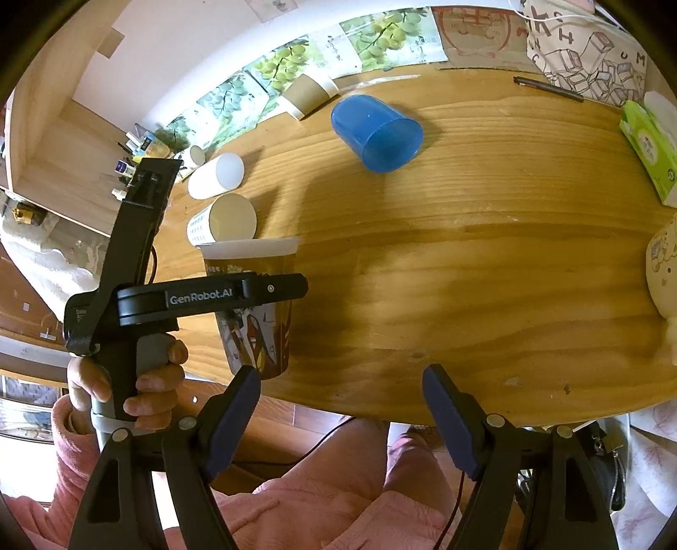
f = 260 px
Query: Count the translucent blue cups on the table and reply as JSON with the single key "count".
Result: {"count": 1}
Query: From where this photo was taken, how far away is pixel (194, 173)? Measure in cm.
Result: 34 cm
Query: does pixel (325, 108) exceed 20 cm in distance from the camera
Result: yes
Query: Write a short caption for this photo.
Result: Cups on a wooden table
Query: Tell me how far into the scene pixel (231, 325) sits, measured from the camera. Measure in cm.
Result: 18 cm
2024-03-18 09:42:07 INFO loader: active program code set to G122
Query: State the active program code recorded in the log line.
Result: The active program code is G122.
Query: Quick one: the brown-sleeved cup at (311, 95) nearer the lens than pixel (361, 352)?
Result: no
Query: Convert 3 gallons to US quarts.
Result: 3 US gallons is 12 US quarts.
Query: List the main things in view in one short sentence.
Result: There are several cups, a pen, a green and white package, a printed bag and a black gripper device around a wooden table.
